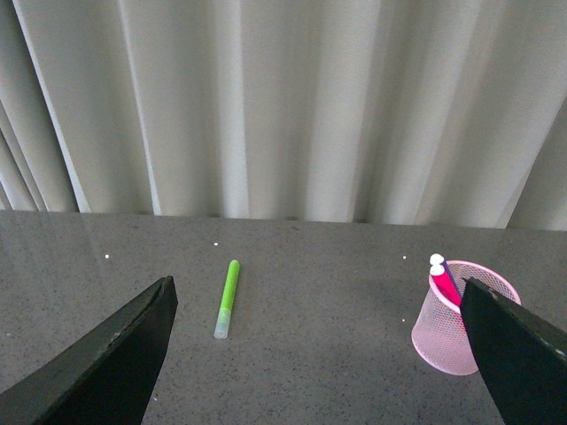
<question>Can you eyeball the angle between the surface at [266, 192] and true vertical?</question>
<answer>Roughly 3 deg.</answer>
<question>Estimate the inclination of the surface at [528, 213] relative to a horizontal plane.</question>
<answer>Roughly 89 deg.</answer>
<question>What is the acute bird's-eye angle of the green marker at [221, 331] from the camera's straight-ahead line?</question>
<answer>Roughly 0 deg.</answer>
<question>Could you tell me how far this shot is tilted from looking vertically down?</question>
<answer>Roughly 59 deg.</answer>
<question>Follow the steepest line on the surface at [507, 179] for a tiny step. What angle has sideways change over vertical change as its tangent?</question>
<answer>Roughly 4 deg.</answer>
